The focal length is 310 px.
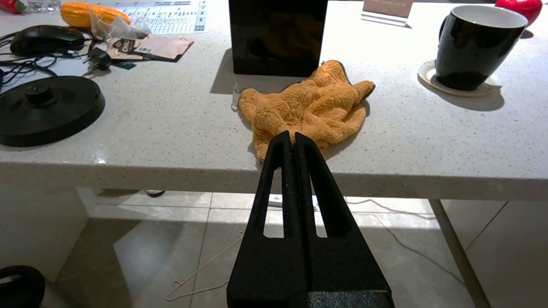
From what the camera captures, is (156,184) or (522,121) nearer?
(156,184)

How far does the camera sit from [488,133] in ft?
1.310

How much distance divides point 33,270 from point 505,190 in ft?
3.725

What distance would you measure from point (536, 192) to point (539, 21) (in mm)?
544

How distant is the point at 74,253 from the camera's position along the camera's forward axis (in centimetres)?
120.9

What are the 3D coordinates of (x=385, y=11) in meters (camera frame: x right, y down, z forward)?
(0.253, -0.324, 0.699)

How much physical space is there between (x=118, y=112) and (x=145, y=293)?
3.101 ft

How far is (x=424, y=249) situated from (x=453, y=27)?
3.490 ft

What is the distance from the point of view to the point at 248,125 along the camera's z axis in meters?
0.402

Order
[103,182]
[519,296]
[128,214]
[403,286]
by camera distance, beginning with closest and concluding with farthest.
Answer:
[103,182]
[519,296]
[403,286]
[128,214]

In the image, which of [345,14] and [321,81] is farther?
[345,14]

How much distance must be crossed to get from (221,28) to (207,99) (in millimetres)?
276

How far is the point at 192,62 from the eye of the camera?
0.531 m

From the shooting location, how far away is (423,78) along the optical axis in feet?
1.629

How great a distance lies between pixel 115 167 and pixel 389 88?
403 millimetres

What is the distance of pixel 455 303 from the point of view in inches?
43.37

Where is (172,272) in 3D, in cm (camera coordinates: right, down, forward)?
(-39.6, 46.4, 116.7)

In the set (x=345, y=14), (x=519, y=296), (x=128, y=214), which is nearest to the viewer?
(x=345, y=14)

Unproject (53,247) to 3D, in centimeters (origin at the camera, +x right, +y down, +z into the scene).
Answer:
(-83.1, 35.2, 111.3)

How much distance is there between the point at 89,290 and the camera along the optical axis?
1113mm

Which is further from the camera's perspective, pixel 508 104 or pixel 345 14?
pixel 345 14

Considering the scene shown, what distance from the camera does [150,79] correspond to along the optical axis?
1.578 feet

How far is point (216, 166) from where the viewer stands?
0.342 m
